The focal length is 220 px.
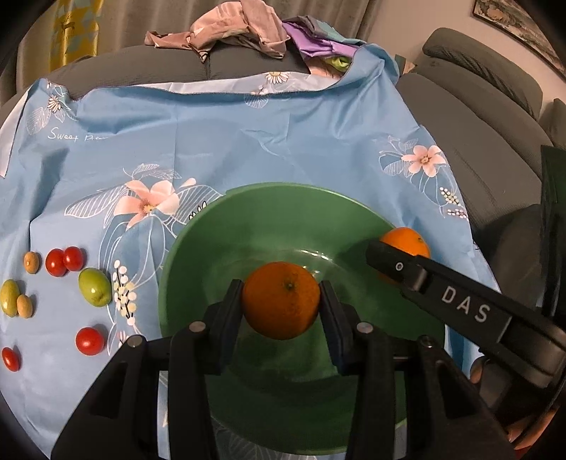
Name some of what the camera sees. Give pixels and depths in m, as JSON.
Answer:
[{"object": "round orange tangerine", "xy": [281, 300], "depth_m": 0.097}, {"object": "round green plastic bowl", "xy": [219, 226], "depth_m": 0.168}]

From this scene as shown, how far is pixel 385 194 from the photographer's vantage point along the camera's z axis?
0.39m

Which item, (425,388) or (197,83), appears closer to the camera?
(425,388)

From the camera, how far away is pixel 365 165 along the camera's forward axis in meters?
0.43

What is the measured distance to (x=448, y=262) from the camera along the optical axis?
253 millimetres

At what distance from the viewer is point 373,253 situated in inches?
5.38

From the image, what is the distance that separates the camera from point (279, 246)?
221mm

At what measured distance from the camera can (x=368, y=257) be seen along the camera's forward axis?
14.1 centimetres

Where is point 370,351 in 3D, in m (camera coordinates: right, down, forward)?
(0.030, 0.041, 0.063)

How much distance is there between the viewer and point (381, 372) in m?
0.05

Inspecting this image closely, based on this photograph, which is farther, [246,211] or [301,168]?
[301,168]

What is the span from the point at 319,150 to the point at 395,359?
1.404ft

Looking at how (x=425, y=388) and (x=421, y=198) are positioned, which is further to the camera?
(x=421, y=198)

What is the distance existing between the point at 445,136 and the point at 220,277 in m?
0.64

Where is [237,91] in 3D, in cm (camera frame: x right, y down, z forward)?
(-10.3, -31.4, 40.5)

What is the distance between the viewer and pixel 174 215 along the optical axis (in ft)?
0.67

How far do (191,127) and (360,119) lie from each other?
41.8 centimetres

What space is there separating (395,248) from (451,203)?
1.176ft
